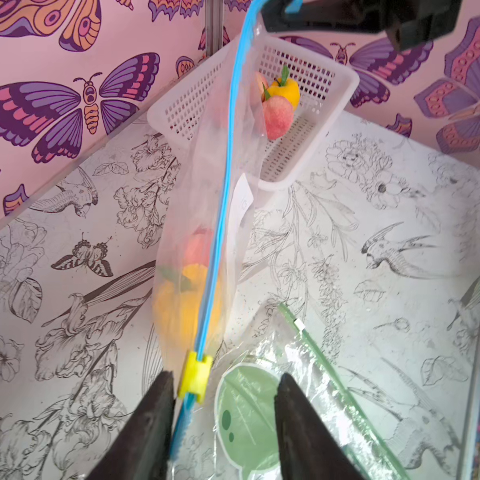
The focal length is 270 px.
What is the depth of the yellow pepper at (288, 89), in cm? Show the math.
True span ≈ 6.0 cm
Edge pixels: (276, 79), (299, 97)
Span in the image = √((299 − 276)² + (97 − 79)²) = 29 px
Depth = focal length × true span ÷ span in the image = 270 × 6.0 ÷ 29 = 55.9 cm
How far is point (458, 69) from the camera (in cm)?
50.8
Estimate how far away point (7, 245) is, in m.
0.429
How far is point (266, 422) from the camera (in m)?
0.322
